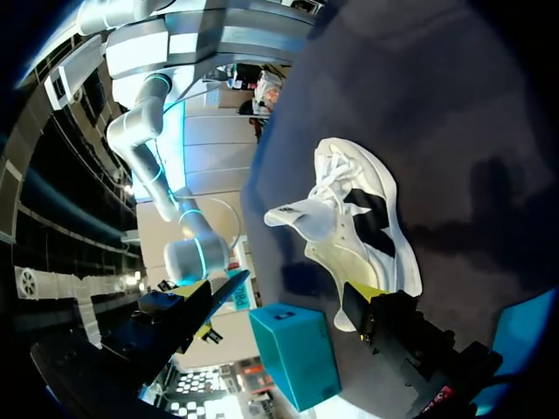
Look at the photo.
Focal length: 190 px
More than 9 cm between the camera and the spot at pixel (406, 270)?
Yes
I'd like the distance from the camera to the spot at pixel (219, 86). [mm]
The spot at pixel (219, 86) sits about 2327 mm away.
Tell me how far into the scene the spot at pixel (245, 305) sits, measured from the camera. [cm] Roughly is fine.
Its depth is about 165 cm.
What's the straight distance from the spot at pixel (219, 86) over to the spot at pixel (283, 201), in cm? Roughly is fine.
~281 cm
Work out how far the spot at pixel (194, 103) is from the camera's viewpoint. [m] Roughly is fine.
It's roughly 2.49 m from the lens.
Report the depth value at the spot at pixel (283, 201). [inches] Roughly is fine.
22 in.
